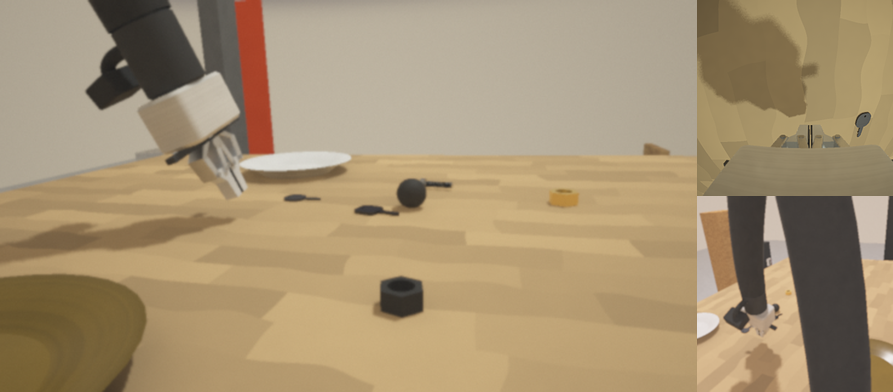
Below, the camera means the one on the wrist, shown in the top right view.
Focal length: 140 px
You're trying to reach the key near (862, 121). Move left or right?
Right.
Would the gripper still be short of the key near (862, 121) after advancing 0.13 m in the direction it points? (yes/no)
No.
